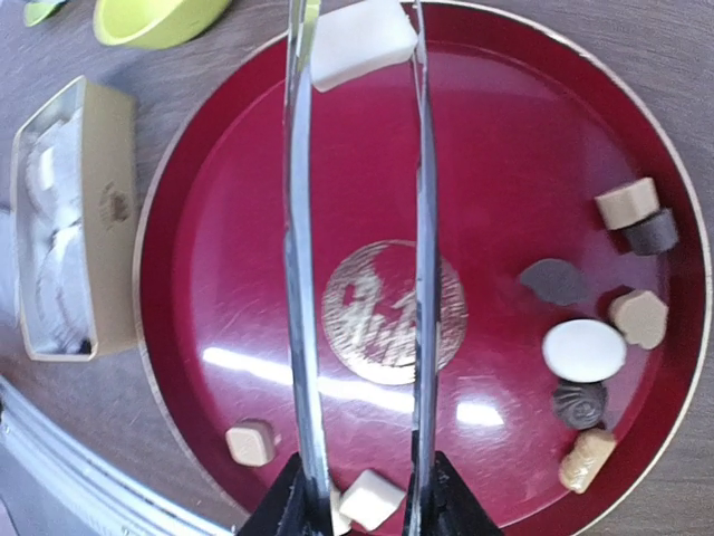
Q1. How far is the spot at pixel [502, 161] to the spot at pixel [276, 381], in cm? No need to be exact. Digits only.
A1. 16

Q2. Please estimate how far the spot at pixel [359, 27] lies from the spot at pixel [351, 98]. In cm, please. No need to be exact. Digits only.
A2. 10

Q3. whats closer to the camera the spot at pixel [502, 161] or the spot at pixel [55, 161]
A3. spot at pixel [502, 161]

Q4. I'd like the distance from the camera to the spot at pixel [276, 381]. In cm, please. No need to be exact. Digits only.
A4. 20

